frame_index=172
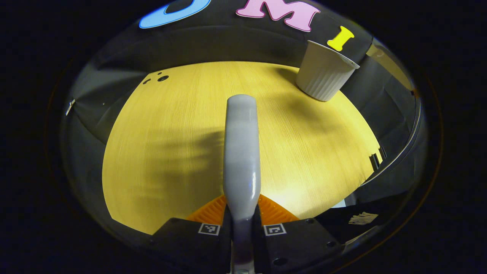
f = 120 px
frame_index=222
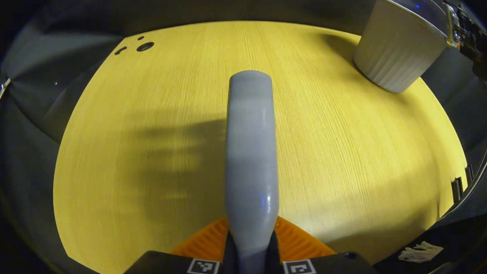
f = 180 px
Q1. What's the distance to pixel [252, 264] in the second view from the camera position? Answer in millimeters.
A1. 77 mm

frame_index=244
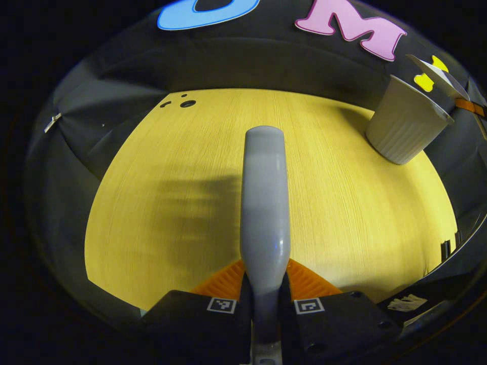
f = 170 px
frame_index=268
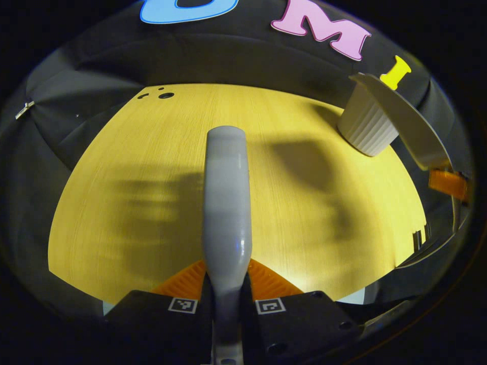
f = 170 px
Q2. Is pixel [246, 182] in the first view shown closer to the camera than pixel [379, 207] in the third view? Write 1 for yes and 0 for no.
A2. 1

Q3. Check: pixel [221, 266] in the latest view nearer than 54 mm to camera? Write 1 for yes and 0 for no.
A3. 0

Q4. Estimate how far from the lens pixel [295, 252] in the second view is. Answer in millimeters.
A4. 75 mm

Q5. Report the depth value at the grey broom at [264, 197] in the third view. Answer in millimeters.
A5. 89 mm

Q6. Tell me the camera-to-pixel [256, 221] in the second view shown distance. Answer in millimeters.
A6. 78 mm

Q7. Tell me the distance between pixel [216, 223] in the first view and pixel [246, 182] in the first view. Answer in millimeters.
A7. 47 mm

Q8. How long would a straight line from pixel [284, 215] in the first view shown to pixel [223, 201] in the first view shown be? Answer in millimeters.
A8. 57 mm

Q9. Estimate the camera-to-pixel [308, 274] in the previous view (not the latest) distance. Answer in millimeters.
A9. 89 mm

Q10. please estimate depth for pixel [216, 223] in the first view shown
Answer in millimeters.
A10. 71 mm

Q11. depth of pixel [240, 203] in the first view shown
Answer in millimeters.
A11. 76 mm

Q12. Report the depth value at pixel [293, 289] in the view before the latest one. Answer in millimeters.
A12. 76 mm

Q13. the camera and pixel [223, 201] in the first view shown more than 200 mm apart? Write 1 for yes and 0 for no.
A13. 0

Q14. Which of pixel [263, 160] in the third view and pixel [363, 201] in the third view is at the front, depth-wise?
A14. pixel [263, 160] in the third view

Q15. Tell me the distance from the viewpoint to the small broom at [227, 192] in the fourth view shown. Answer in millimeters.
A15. 91 mm

